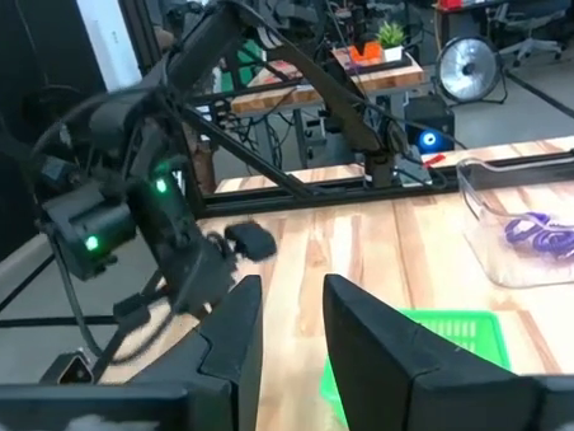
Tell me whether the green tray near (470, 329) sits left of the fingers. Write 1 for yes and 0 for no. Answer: 0
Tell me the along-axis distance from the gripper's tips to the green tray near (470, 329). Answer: Roughly 24.0 centimetres.
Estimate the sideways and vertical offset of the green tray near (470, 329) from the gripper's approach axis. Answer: Right: 19.1 centimetres and down: 17.7 centimetres.
